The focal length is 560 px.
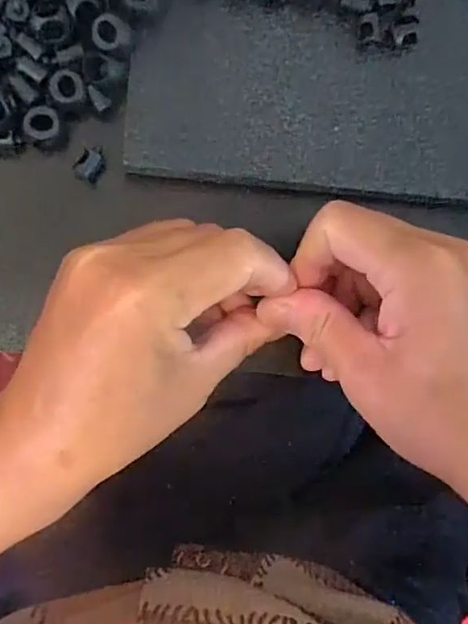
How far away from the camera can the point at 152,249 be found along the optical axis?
0.199 metres

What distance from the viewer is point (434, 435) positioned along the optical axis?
19.7cm

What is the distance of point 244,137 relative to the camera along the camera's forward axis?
0.247 metres

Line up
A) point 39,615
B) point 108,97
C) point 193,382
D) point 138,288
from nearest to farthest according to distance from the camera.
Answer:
point 138,288 < point 193,382 < point 108,97 < point 39,615

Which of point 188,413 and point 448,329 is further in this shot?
point 188,413

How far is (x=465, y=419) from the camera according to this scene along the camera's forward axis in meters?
0.193

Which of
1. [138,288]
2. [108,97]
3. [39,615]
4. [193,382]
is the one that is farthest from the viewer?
[39,615]

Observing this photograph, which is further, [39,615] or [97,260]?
[39,615]

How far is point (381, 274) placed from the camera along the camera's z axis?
20.0cm

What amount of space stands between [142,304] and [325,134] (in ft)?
0.415

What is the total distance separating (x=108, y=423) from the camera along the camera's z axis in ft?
0.662

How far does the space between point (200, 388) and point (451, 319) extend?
0.315ft

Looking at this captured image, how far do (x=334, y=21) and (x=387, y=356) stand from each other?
0.506 feet

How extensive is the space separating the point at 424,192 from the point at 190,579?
0.761ft

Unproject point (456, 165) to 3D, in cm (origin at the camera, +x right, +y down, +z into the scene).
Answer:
(10.4, -6.8, 26.3)

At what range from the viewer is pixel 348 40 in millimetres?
253

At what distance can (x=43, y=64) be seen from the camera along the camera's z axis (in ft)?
0.784

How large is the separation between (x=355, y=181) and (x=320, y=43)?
6.3 centimetres

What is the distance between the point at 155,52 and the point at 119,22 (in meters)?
0.018

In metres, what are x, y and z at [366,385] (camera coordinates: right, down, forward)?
(0.048, 0.027, 0.205)

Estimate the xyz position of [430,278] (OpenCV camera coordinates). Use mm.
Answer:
(67, -11, 192)

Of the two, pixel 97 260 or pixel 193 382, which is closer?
pixel 97 260

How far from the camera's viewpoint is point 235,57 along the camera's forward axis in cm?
24.5
